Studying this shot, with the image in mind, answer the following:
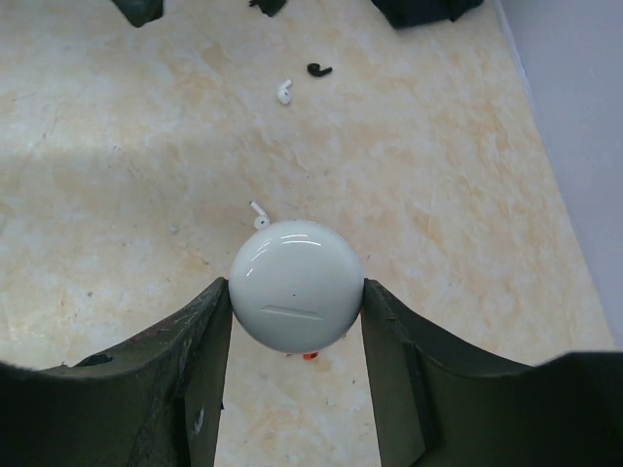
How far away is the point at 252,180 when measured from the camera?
400 millimetres

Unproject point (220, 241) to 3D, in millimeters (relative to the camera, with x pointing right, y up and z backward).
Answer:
(-89, -5, -375)

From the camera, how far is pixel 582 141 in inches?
20.61

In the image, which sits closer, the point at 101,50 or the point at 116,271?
the point at 116,271

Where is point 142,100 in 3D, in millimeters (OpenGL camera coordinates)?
(-170, 137, -380)

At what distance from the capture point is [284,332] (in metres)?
0.135

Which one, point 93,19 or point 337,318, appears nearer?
point 337,318

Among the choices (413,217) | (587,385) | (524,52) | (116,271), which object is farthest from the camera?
(524,52)

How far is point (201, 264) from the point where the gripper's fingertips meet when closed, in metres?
0.238

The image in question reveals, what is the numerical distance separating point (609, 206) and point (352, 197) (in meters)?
0.360

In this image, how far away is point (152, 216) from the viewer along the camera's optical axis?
0.359 m

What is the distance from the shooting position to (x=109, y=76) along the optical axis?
37.5cm

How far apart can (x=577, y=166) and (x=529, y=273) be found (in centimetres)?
17.7

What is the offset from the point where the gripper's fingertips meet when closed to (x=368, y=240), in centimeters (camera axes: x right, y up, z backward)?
(6.8, 1.6, -28.1)

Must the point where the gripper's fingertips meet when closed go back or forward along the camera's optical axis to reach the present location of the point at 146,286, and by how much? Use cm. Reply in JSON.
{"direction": "forward", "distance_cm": 19.5}

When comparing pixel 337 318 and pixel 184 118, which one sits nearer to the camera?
pixel 337 318

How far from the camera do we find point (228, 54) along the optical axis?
0.424 m

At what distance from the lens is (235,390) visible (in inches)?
13.70

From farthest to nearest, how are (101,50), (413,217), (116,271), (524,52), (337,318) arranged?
(524,52), (413,217), (101,50), (116,271), (337,318)

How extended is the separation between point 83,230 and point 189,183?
0.103 m

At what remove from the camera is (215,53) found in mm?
419

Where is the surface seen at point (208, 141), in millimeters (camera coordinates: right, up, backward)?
(-106, 98, -394)

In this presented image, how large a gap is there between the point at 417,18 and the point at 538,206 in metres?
0.308

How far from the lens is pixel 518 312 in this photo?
0.478 meters

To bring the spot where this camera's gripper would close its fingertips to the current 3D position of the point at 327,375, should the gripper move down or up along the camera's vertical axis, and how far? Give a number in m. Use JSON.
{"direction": "down", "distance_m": 0.118}

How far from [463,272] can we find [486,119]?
0.762ft

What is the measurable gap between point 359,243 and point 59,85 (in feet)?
1.103
